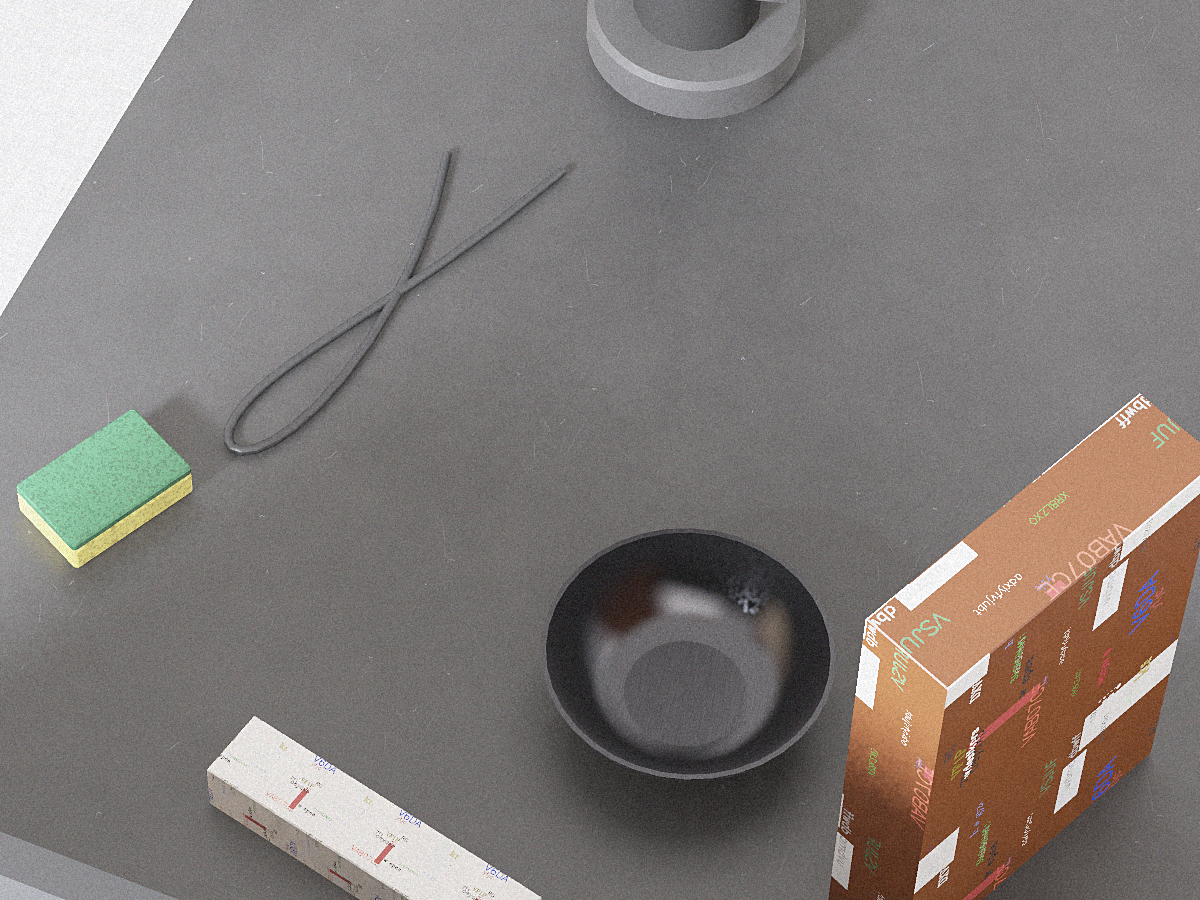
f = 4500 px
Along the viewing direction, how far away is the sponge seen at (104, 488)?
8.4 feet
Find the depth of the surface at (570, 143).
9.0 feet
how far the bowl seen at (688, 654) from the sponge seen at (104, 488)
1.1 feet
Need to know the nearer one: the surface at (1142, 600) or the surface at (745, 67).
the surface at (1142, 600)
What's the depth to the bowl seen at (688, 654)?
8.3 feet
